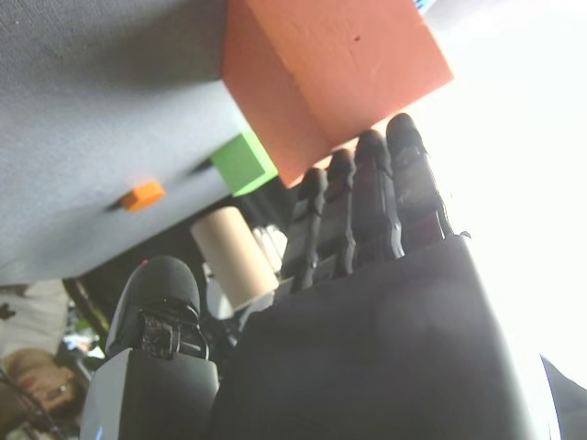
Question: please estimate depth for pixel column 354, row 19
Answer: approximately 17.7 cm

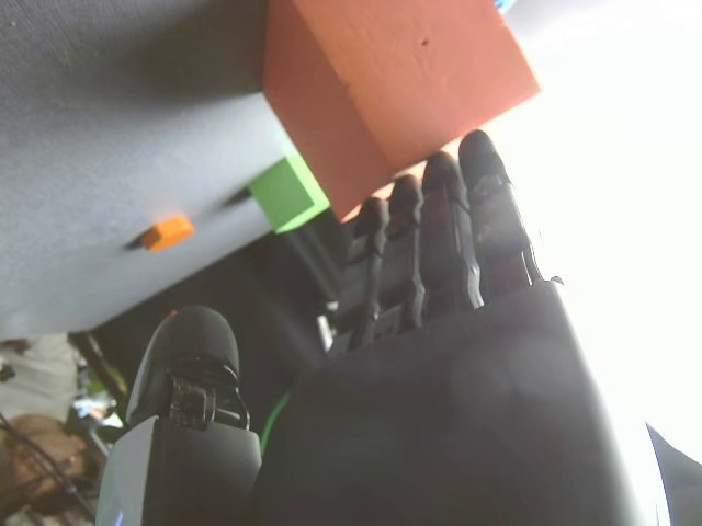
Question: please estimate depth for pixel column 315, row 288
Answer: approximately 91.3 cm

